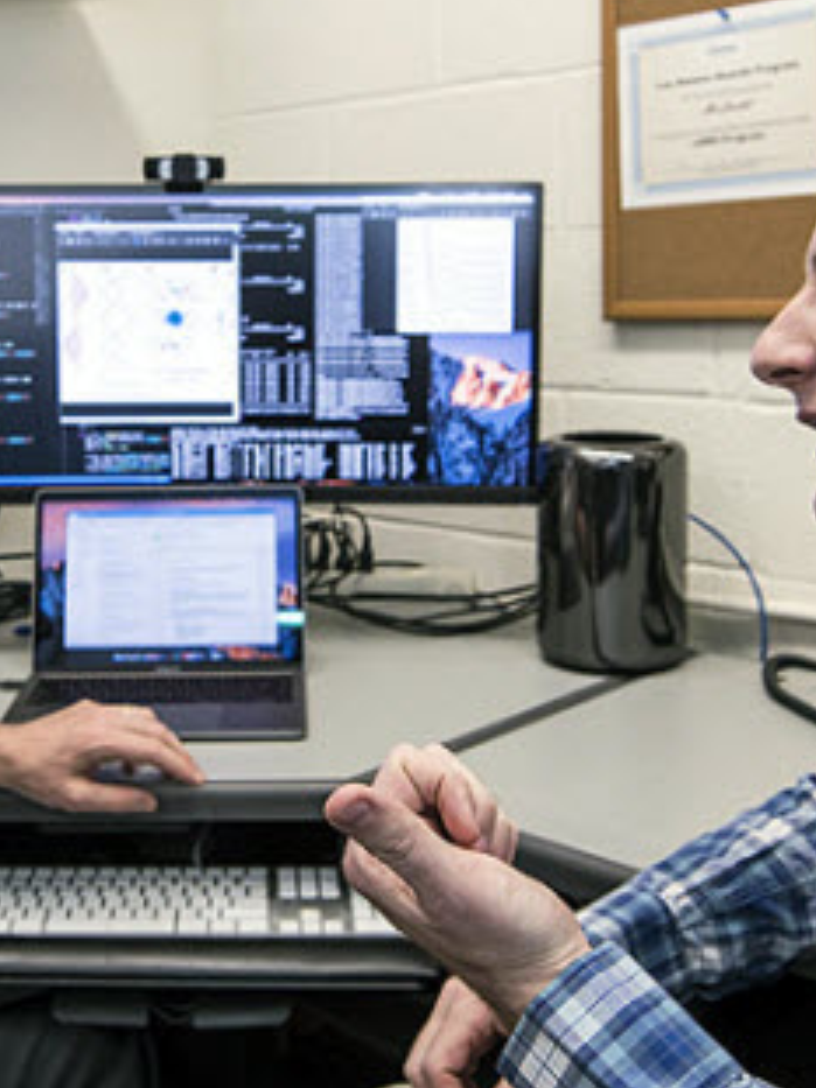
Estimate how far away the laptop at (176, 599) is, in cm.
171.1
